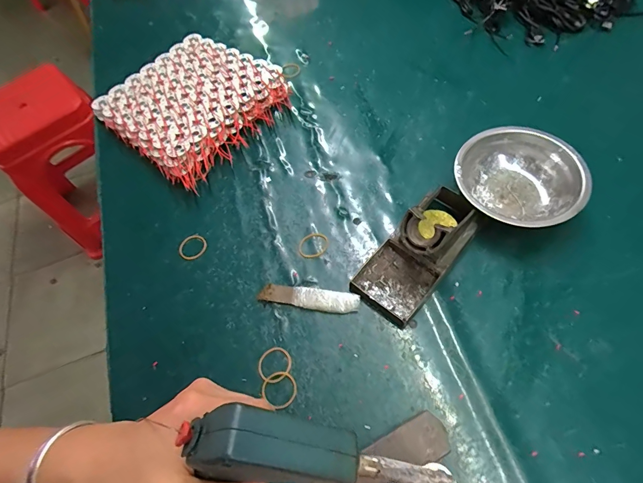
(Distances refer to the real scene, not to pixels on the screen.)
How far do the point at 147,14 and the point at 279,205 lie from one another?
1.691 ft

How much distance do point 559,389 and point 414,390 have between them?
0.12m

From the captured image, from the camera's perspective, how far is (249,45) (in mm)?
586

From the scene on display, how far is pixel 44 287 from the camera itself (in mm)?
1080

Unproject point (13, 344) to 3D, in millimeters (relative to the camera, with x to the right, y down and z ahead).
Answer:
(-884, 295, 1009)

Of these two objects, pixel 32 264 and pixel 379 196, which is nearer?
pixel 379 196

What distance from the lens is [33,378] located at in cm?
102.5

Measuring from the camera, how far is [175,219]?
43.5 centimetres

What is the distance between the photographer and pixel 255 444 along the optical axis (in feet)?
0.57

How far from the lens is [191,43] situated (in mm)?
580

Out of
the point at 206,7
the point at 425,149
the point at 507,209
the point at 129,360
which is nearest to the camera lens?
the point at 129,360

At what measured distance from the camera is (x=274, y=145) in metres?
0.48

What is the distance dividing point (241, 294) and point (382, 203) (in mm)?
192

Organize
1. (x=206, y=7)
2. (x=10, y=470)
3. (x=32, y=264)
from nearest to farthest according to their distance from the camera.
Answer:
(x=10, y=470) < (x=206, y=7) < (x=32, y=264)

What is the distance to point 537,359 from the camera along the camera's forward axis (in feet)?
1.05

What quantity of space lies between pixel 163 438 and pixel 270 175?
1.045ft

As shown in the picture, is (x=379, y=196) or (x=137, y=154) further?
(x=137, y=154)

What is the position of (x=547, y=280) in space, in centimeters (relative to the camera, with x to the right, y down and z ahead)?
(22.6, 3.9, 35.1)

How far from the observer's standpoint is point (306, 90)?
52.1 centimetres

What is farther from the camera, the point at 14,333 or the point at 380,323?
the point at 14,333

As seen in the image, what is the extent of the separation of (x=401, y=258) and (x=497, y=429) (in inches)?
6.80

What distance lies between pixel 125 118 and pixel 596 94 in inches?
25.47

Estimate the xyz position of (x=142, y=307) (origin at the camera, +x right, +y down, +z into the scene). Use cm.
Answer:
(-19.4, 7.2, 38.1)
